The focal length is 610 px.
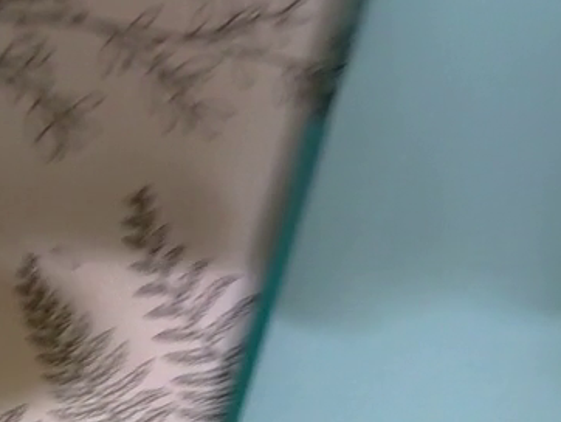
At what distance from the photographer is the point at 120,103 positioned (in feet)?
0.293

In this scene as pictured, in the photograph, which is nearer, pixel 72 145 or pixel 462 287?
pixel 72 145

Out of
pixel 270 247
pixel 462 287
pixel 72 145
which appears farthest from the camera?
pixel 462 287

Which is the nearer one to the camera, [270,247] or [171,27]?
[171,27]

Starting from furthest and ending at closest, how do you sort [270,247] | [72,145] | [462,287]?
[462,287], [270,247], [72,145]

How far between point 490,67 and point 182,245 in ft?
0.230

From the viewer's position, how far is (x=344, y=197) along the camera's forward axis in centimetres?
11.6

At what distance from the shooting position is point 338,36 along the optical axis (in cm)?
10.4

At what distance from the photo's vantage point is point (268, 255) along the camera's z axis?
113 mm

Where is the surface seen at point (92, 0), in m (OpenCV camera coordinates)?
(-0.026, -0.029, 0.083)

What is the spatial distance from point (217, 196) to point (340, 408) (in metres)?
0.062

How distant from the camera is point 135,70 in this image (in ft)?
0.291

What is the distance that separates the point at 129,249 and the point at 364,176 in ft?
0.153

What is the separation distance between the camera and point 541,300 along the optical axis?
15.7 centimetres

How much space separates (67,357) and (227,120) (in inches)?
1.89

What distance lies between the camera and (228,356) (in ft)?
0.382

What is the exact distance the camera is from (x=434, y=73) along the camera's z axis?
0.382 ft

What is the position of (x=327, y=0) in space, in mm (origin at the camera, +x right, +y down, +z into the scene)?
(8, -34, 101)

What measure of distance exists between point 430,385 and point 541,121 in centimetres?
6.6

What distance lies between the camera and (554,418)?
179 millimetres

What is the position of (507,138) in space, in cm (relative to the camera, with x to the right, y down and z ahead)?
(4.8, -1.5, 13.1)
